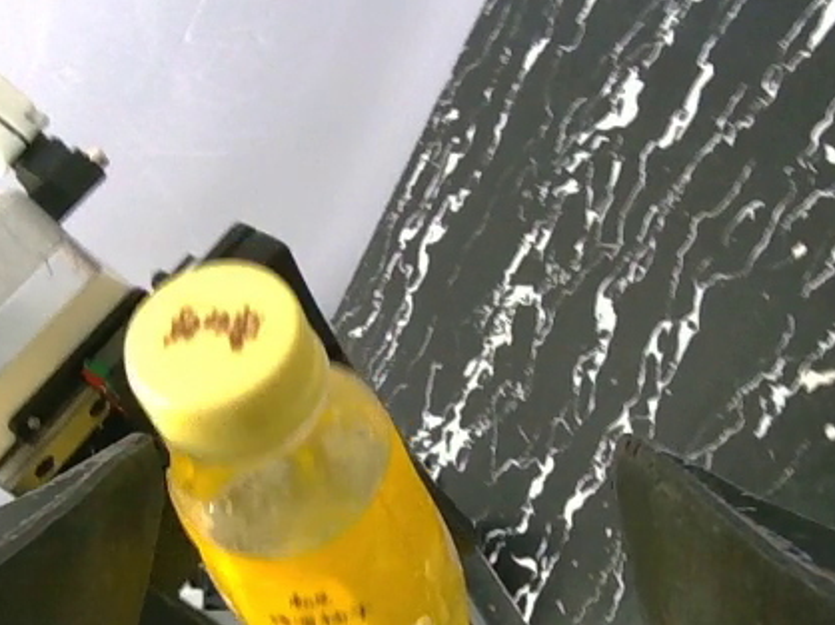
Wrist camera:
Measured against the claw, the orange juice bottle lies left.
